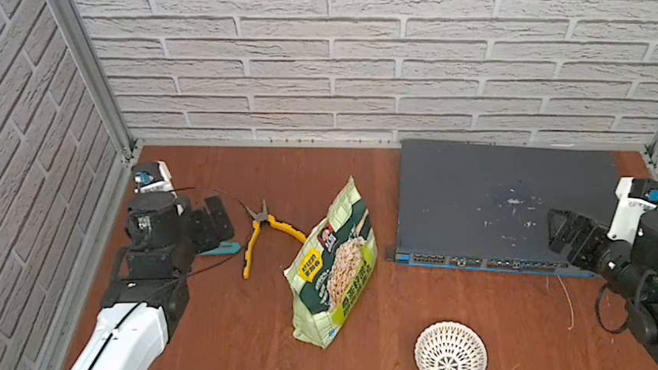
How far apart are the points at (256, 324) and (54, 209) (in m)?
0.417
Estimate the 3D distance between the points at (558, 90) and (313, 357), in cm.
72.8
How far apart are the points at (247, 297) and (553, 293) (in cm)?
54.9
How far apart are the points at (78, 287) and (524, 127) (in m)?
0.974
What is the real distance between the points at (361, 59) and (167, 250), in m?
0.598
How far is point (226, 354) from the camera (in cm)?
92.9
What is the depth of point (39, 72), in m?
0.944
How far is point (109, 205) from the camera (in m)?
1.183
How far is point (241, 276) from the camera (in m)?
1.007
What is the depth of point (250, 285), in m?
1.014
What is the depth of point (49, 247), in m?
0.986
